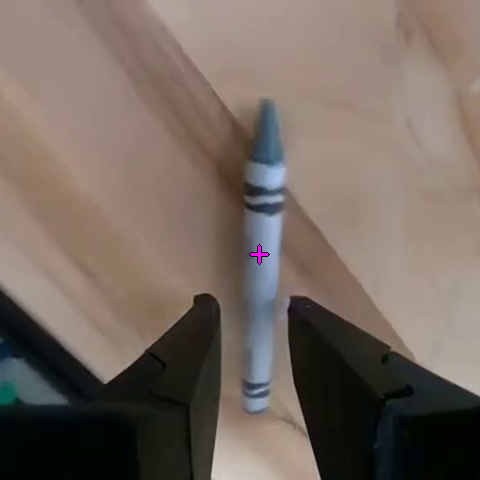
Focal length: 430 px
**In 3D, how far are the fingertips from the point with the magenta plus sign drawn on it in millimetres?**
16 mm

